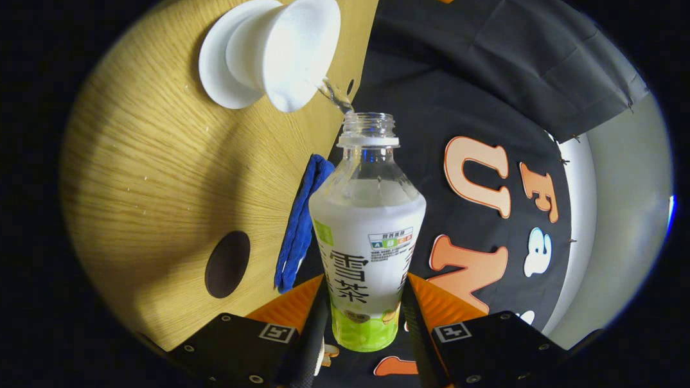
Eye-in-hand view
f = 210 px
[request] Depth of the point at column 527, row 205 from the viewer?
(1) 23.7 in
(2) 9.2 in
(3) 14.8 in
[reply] 1
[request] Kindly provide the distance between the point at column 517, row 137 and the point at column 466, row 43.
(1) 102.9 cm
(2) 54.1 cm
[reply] 2
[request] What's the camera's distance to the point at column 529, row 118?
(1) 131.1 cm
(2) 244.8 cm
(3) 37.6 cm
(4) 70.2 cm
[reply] 4
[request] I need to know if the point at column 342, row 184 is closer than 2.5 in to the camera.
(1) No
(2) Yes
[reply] 1
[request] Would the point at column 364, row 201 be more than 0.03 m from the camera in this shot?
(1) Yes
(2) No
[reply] 1
